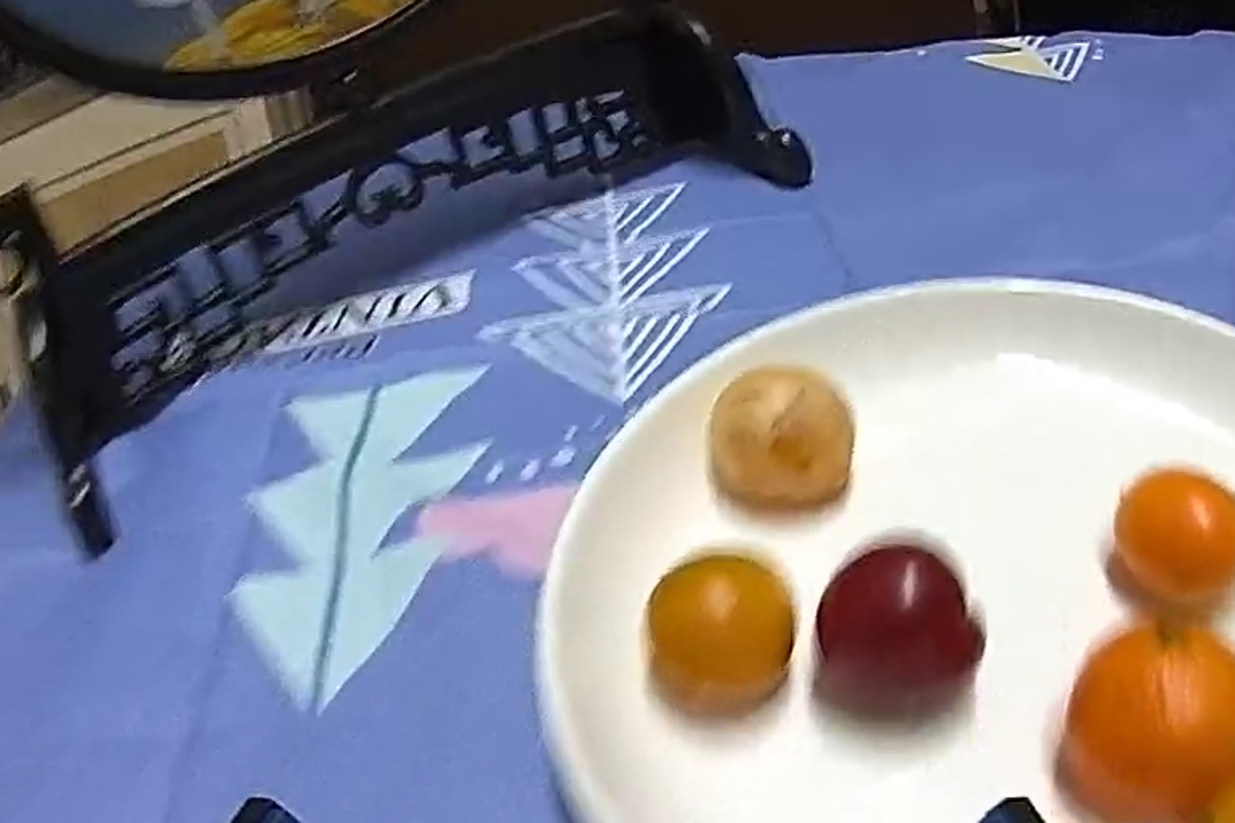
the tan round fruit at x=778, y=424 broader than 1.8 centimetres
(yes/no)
yes
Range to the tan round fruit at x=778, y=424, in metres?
I'd estimate 0.268 metres.
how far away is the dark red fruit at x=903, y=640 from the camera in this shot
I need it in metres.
Depth: 0.211 metres.
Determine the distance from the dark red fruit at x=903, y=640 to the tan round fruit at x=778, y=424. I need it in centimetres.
About 8.2 centimetres, straight-line.
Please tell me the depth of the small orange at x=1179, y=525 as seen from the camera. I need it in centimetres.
Its depth is about 22.0 centimetres.
